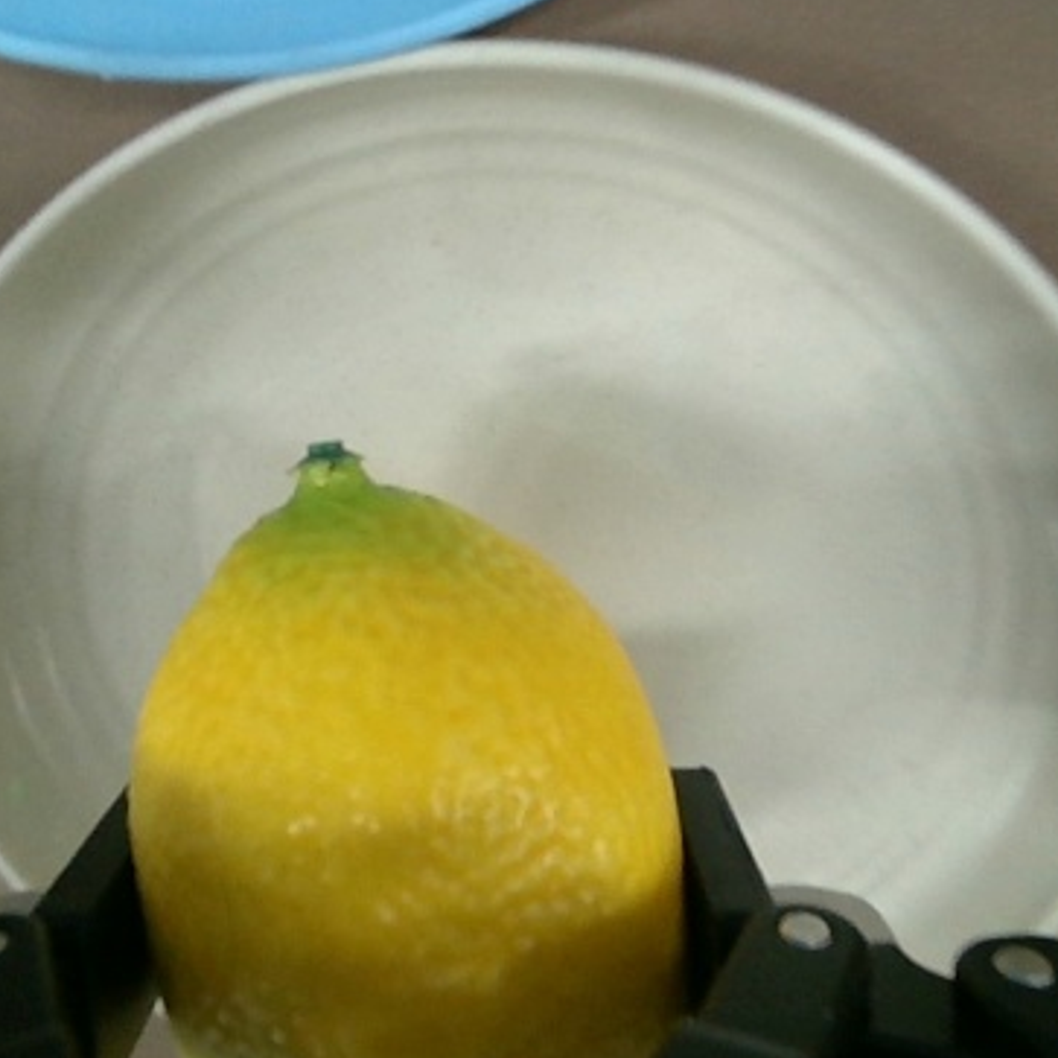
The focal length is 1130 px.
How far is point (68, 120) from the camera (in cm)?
18.6
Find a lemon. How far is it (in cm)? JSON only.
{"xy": [409, 843], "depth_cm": 11.3}
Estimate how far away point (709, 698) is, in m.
0.219
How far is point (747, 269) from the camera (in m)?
0.182
